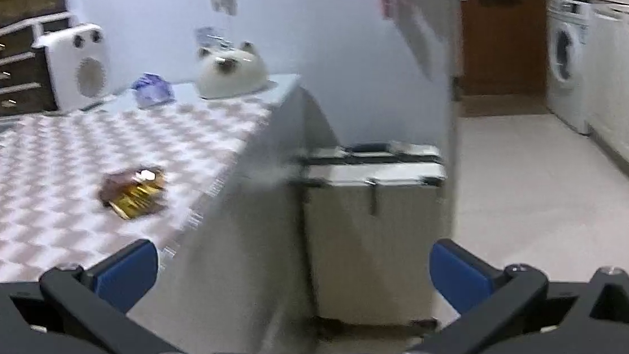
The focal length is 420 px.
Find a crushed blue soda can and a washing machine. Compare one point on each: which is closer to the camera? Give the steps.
Crushed blue soda can: pixel (151, 91), depth: about 101.5 cm
Washing machine: pixel (569, 17), depth: about 225.0 cm
Compare the depths: 101.5 < 225.0
Closer to the camera: crushed blue soda can
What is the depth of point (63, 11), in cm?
120.8
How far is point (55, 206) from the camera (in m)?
0.545
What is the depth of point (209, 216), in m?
0.523
